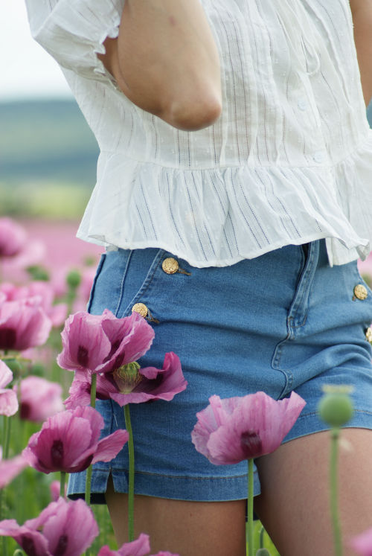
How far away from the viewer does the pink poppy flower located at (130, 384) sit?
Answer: Around 152.8 centimetres
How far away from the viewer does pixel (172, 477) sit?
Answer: Around 161.0 centimetres
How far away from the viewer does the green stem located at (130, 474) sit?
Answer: Around 154.5 centimetres
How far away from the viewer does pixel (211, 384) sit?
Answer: Around 161.1 centimetres
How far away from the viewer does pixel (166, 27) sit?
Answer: Around 144.3 centimetres
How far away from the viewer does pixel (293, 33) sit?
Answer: Around 167.9 centimetres
